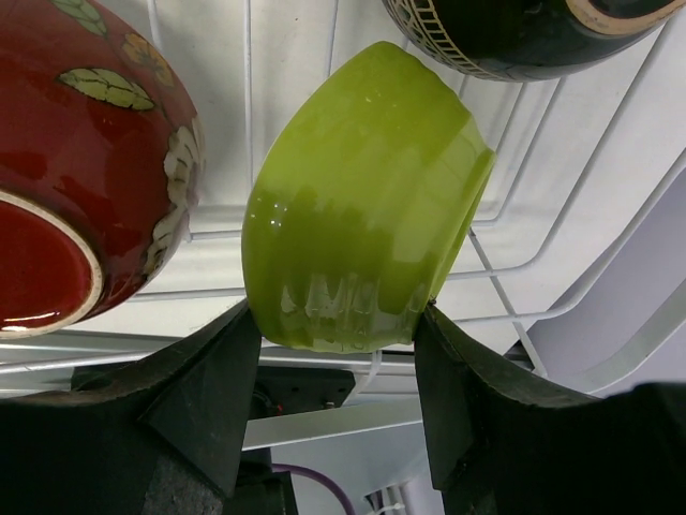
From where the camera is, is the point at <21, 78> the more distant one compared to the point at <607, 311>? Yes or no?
No.
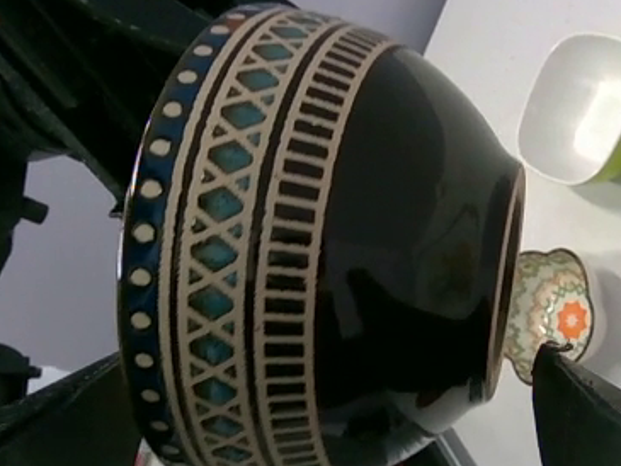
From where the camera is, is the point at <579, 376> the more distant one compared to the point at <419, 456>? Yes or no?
No.
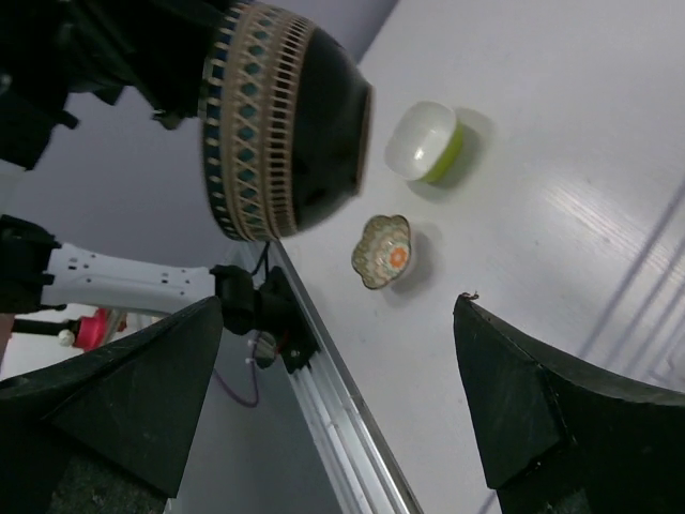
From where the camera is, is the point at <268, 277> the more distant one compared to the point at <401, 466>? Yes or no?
Yes.
